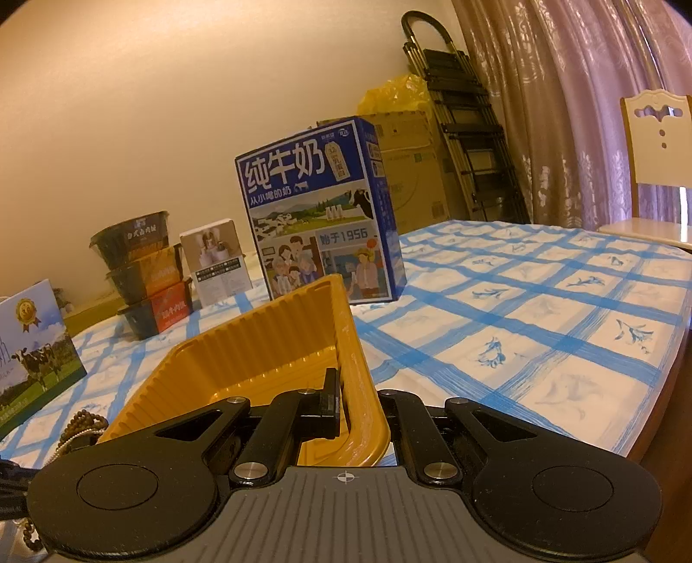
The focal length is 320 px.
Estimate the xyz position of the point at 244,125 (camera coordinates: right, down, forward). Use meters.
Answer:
(-0.429, -0.740, 1.185)

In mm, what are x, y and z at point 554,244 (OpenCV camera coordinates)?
(428, -113, 555)

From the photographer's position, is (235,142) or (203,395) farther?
(235,142)

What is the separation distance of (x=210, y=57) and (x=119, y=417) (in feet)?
4.978

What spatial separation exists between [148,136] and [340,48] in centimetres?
100.3

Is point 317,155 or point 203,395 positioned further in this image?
point 317,155

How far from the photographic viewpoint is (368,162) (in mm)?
423

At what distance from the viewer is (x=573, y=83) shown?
94.8 centimetres

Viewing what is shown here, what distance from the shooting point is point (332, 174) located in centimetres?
44.5

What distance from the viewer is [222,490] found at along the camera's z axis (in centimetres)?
5.0

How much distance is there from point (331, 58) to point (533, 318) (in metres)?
1.537

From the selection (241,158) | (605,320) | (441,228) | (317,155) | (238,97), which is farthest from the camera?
(238,97)

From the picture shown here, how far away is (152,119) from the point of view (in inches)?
40.30

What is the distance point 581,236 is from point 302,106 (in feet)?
4.034

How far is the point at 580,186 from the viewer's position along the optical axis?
45.80 inches

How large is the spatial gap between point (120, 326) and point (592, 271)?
41.08 inches

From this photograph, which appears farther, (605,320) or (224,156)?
(224,156)

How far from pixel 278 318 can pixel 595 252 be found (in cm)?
55.0

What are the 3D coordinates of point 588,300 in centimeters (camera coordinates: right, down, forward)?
(30.0, 0.1, 31.6)

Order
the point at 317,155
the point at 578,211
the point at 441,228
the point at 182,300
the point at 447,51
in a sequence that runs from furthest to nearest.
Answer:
1. the point at 447,51
2. the point at 578,211
3. the point at 441,228
4. the point at 182,300
5. the point at 317,155

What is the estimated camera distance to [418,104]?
1.165m

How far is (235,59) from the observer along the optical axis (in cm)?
109.8

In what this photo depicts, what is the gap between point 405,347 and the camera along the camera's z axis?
1.109 feet
